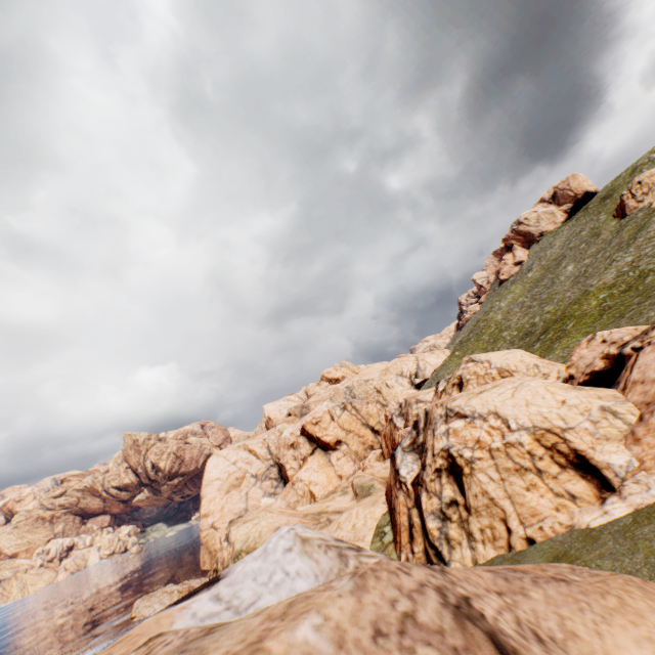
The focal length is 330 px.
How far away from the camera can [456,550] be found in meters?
14.4

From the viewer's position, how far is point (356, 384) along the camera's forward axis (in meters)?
73.4

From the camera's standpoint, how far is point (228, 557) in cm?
2850

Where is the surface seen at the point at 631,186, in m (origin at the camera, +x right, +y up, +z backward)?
(60.55, 27.98, -65.12)

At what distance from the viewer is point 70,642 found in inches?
1844

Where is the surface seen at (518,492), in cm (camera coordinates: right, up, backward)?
(765, -662, -1312)

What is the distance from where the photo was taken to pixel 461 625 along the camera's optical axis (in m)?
3.58

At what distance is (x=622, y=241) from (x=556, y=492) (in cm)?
6330

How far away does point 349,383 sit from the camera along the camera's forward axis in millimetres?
74875

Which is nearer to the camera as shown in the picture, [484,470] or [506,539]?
[506,539]

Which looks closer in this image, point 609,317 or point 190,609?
point 190,609

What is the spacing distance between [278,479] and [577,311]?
63014 mm

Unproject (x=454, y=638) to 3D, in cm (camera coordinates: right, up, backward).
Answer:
(133, -325, -343)

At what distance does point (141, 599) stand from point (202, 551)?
47.8ft

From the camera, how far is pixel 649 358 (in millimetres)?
13906

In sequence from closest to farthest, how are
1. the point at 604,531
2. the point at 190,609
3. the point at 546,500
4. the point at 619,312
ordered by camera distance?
the point at 190,609
the point at 604,531
the point at 546,500
the point at 619,312

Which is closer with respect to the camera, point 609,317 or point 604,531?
point 604,531

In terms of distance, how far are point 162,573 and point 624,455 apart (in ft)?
283

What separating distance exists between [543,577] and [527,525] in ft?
29.4

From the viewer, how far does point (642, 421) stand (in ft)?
37.8

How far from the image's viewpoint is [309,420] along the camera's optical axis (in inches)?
2699

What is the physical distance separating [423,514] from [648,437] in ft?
31.5

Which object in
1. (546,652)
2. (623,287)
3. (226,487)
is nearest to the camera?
(546,652)
